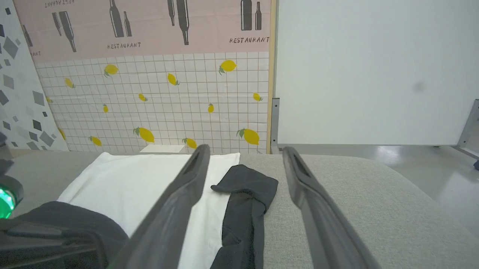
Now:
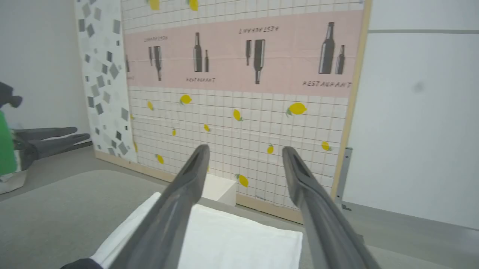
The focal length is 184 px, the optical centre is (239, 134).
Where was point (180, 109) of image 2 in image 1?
[108, 82]
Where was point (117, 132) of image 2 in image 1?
[34, 121]
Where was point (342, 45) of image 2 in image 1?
[258, 2]
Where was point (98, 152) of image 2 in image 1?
[15, 151]
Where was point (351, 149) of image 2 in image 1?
[278, 99]
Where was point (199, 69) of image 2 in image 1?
[120, 34]
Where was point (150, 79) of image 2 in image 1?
[63, 51]
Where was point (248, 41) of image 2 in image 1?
[170, 0]
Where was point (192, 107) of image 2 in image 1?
[120, 78]
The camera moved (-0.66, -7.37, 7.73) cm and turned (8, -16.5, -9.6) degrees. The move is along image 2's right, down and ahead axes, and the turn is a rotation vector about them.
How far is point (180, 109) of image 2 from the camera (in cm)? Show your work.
Same point in image 1: (108, 82)
Lens distortion: small
With the camera's turn undone = (108, 82) rotated by (-8, 16.5, 9.6) degrees = (185, 100)
Shift in y = 100 − 109 = -9 px, too small to triangulate
Depth ≈ 107.0 cm
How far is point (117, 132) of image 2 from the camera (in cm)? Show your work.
Same point in image 1: (34, 121)
Lens distortion: too large to triangulate
Depth ≈ 137.8 cm
